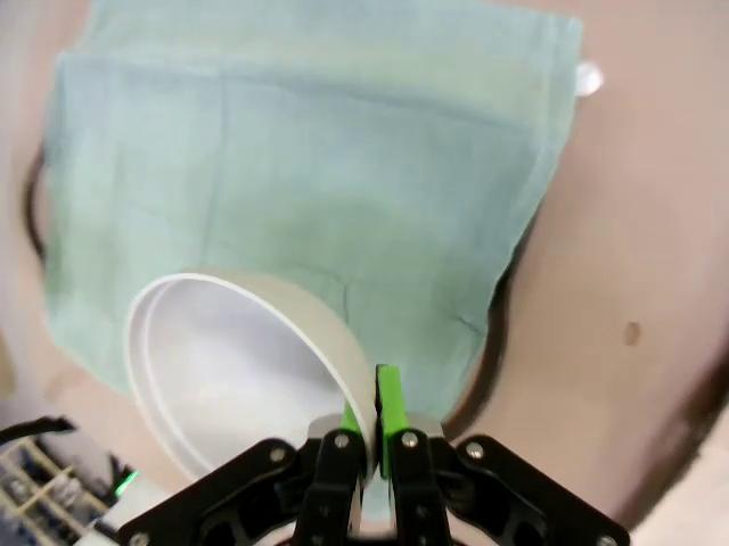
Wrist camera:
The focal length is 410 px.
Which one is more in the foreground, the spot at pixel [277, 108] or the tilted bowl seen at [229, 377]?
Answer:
The tilted bowl seen at [229, 377]
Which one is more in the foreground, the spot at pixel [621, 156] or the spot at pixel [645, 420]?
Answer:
The spot at pixel [621, 156]
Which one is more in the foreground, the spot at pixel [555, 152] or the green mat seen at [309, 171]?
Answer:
The spot at pixel [555, 152]
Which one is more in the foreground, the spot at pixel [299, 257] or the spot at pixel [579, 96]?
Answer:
The spot at pixel [579, 96]
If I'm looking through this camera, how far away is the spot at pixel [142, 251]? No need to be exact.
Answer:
29 centimetres
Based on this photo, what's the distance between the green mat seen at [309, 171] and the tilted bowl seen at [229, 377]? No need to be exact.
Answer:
13 centimetres
